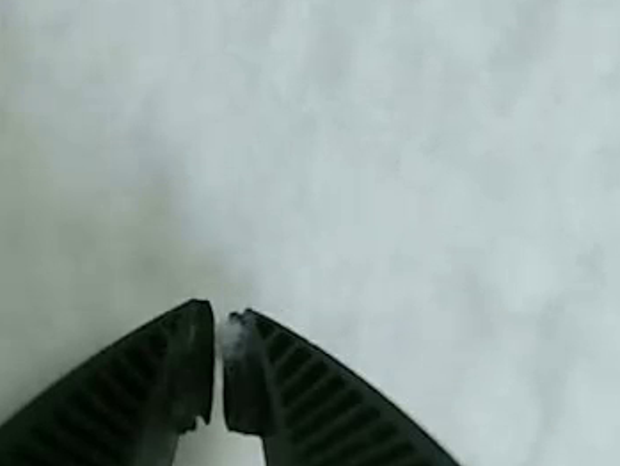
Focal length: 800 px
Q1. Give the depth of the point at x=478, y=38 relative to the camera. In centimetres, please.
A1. 14.6 cm.

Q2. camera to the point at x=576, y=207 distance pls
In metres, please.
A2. 0.145 m.

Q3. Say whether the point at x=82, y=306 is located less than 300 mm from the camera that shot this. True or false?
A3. True.

